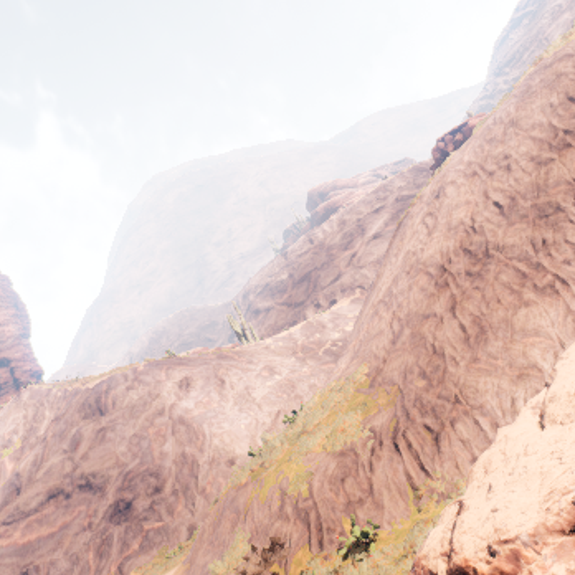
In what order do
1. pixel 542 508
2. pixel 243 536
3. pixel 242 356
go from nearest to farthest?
1. pixel 542 508
2. pixel 243 536
3. pixel 242 356

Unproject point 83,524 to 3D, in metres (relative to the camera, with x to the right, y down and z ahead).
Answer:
(-9.34, 10.69, 25.40)

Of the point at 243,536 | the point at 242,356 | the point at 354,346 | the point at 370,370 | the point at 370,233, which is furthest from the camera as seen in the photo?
the point at 370,233

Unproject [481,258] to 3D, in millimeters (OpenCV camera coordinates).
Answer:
(4894, -775, 13346)

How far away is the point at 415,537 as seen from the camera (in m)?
9.14

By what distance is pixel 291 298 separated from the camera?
60047 mm

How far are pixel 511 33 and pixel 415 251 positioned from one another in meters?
72.3

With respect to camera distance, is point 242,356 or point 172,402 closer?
point 172,402

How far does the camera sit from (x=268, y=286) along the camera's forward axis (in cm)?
6450

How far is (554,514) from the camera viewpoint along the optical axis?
3430mm

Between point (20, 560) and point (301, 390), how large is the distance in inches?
615

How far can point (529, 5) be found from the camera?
70.3m

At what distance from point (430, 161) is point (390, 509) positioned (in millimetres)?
52332

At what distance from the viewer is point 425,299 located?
14444 mm

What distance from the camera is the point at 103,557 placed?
23.7 m

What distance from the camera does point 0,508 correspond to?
28189 mm

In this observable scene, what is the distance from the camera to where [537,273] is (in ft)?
37.9

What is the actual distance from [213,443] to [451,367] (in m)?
18.2

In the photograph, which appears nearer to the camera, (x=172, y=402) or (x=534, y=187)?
(x=534, y=187)

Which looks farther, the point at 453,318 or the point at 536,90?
the point at 536,90

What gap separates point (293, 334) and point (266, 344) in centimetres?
288

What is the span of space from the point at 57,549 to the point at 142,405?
299 inches

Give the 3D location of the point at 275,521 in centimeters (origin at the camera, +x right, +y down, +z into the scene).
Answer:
(-27, 492, 1184)
